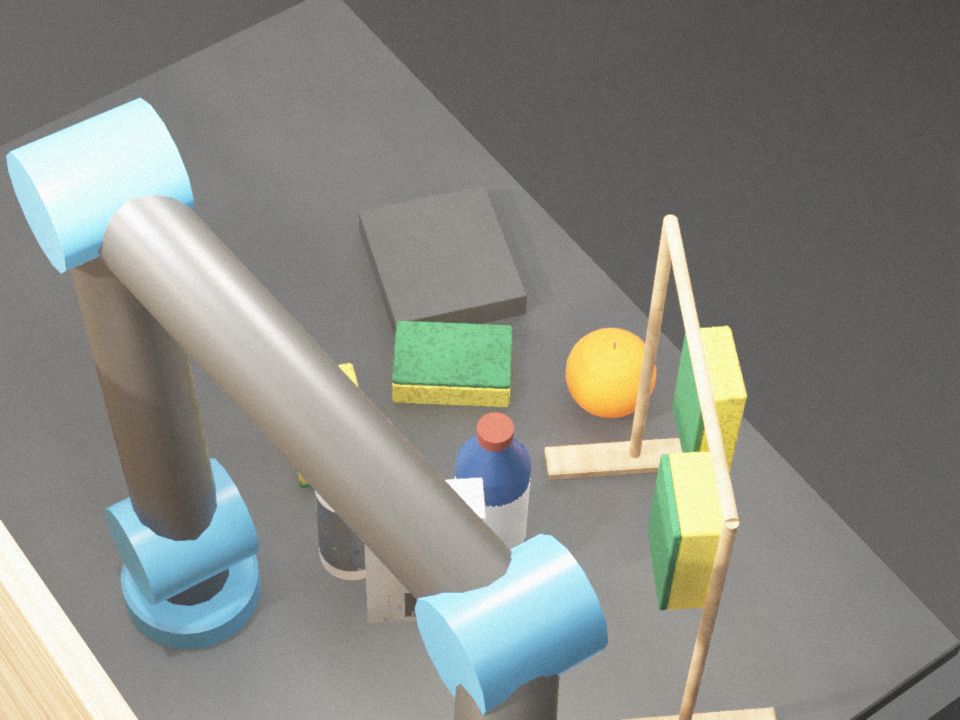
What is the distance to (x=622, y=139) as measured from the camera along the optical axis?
3126 millimetres

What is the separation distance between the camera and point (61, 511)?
1818 mm

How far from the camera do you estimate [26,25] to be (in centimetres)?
323.9

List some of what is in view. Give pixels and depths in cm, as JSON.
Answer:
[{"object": "sponge", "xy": [452, 364], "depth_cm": 188.0}]

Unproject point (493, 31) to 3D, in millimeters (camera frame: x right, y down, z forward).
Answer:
(21, -523, 3256)

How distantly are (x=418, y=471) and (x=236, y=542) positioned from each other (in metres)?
0.363

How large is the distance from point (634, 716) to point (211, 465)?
0.411 metres

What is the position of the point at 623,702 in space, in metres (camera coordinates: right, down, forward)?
(0.121, 0.288, 1.721)

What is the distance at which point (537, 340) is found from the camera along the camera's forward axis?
1.943 meters

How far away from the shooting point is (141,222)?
1.359 m

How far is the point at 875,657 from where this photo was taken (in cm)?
175.2

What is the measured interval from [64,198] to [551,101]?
1890 millimetres

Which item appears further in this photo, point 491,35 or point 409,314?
point 491,35

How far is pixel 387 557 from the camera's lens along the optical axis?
135.2 cm

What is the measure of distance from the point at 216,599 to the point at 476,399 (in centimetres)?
31.6

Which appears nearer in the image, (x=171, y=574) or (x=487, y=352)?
(x=171, y=574)

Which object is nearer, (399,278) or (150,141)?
(150,141)

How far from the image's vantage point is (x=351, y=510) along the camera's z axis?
4.430ft
